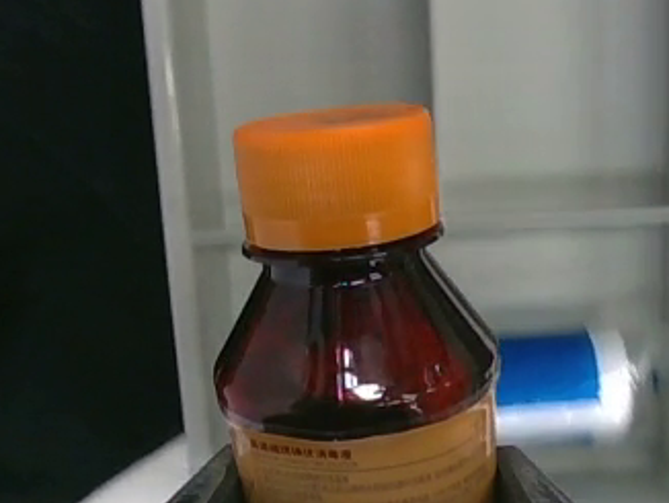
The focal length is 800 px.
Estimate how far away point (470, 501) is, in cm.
12.0
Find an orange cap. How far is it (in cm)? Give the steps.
Pixel: (335, 179)
Edge pixels: (240, 188), (434, 169)
Span in pixels = sqrt((434 - 240)^2 + (188 - 169)^2) = 195 px
Actual span: about 2.7 cm
Distance = focal length * actual span / span in pixels = 800 * 2.7 / 195 = 11.1 cm
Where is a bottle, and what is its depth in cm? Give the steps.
Pixel: (358, 360)
Edge pixels: (228, 424), (493, 424)
Span in pixels = 493 - 228 = 265 px
Actual span: about 3.9 cm
Distance = focal length * actual span / span in pixels = 800 * 3.9 / 265 = 11.8 cm
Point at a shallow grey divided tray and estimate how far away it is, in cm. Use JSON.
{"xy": [544, 5], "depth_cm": 22.4}
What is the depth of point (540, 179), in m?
0.233
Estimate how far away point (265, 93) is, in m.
0.232
